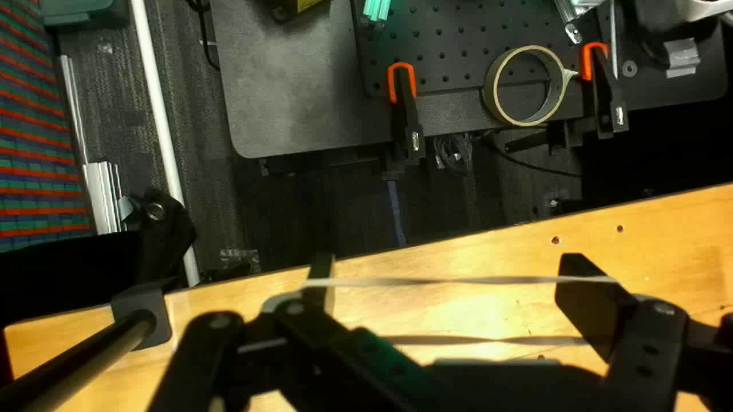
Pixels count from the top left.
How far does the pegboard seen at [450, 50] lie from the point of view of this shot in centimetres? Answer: 49.8
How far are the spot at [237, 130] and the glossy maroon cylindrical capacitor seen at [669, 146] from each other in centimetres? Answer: Not in this picture.
